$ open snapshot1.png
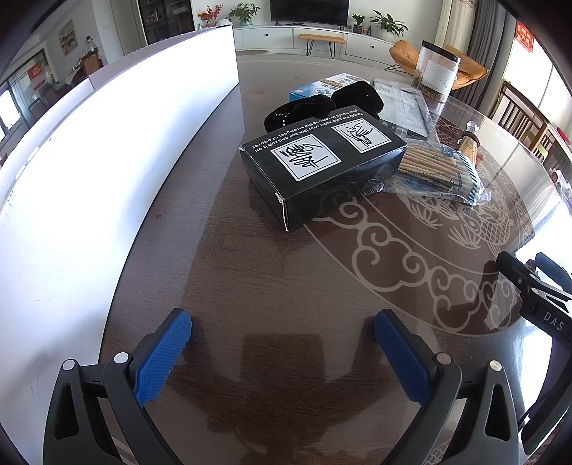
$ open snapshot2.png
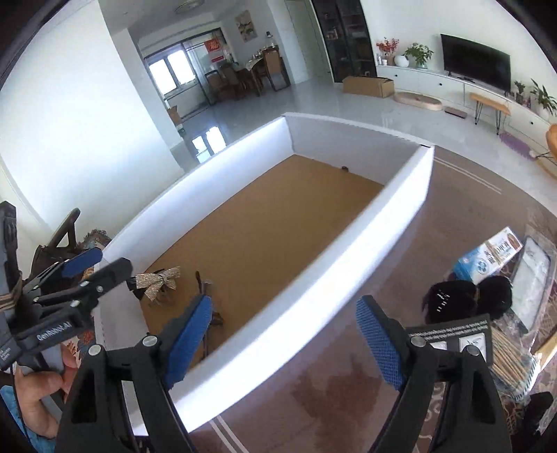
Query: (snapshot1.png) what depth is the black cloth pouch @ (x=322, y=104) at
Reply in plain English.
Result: Roughly 0.138 metres.
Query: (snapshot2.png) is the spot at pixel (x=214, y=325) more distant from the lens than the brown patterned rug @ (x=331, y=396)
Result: yes
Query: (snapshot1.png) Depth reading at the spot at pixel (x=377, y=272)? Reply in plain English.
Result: Roughly 0.127 metres from the viewpoint.
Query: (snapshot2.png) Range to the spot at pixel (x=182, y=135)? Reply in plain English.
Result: I'd say 3.209 metres.
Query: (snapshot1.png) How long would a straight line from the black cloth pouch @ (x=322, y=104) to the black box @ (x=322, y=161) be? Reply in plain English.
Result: Estimated: 0.063 metres.
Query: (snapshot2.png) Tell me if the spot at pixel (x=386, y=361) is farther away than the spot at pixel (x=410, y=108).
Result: no
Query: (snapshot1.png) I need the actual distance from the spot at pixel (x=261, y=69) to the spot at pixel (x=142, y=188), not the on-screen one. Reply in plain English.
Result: Roughly 0.323 metres.
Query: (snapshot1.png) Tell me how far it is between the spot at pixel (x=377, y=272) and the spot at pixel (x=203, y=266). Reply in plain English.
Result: roughly 0.108 metres
